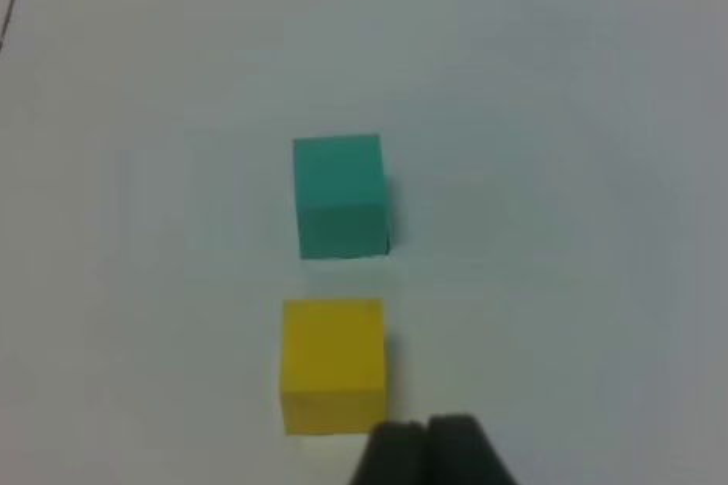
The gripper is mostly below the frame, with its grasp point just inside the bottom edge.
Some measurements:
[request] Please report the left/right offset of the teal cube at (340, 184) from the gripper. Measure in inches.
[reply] 0.5 inches to the left
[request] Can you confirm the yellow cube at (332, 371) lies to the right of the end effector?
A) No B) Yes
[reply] A
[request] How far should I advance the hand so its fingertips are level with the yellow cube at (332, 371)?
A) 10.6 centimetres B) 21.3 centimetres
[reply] B
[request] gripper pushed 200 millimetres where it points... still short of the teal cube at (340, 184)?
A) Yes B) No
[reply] A
